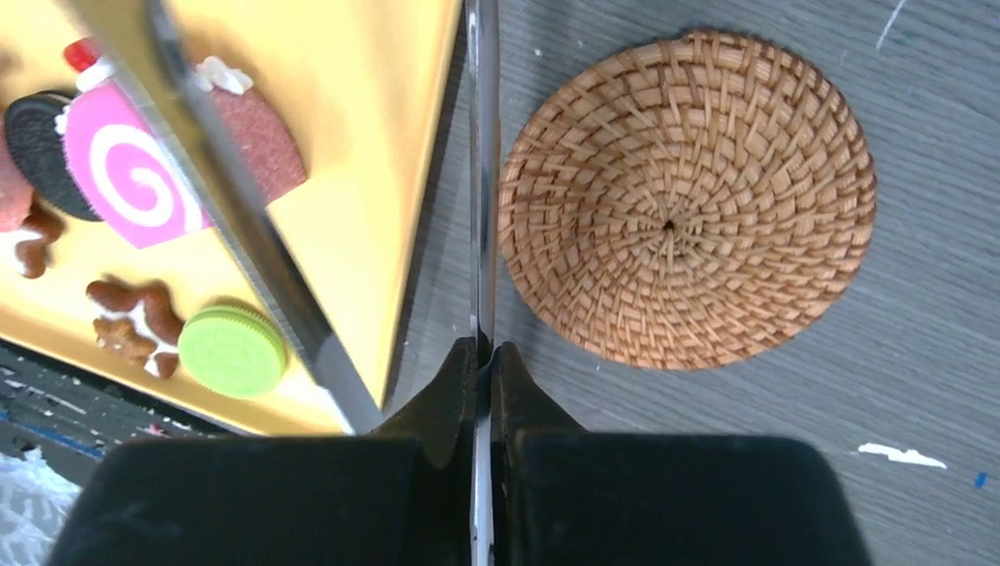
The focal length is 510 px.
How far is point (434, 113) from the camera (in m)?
0.15
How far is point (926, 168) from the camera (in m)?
0.13
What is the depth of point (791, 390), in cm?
17.9
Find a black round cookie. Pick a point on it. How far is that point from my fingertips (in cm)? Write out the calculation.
Where the fingertips would meet: at (483, 351), depth ≈ 14.9 cm
Black round cookie: at (32, 111), depth ≈ 17.1 cm
Ahead = object depth - fingertip depth = 17.1 - 14.9 = 2.2 cm
Right of the fingertips ≈ -15.4 cm
Down from the fingertips ≈ -7.8 cm
Distance = sqrt(ahead^2 + right^2 + down^2) = sqrt(2.2^2 + (-15.4)^2 + (-7.8)^2) = 17.4 cm
